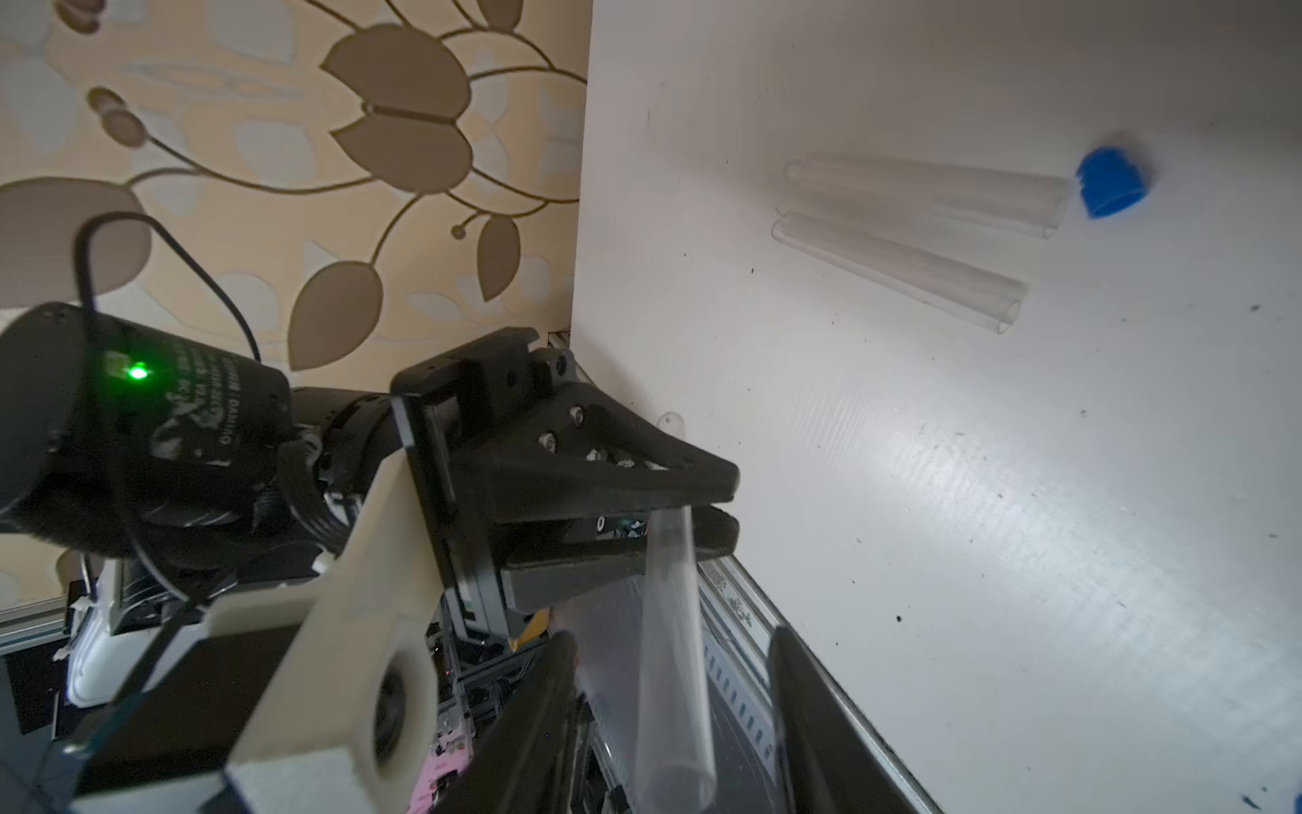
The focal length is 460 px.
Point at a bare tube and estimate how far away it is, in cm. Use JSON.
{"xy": [978, 295], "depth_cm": 20.7}
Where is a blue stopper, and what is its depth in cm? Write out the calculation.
Location: (1114, 188)
Opposite edges: (1096, 149), (1121, 210)
Span in pixels = sqrt((1121 - 1096)**2 + (210 - 149)**2) = 66 px
True span ~ 2.3 cm
Distance = focal length * true span / span in pixels = 460 * 2.3 / 66 = 16.0 cm
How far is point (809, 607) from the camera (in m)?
0.317
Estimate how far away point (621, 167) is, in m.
0.451
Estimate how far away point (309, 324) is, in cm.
54.3
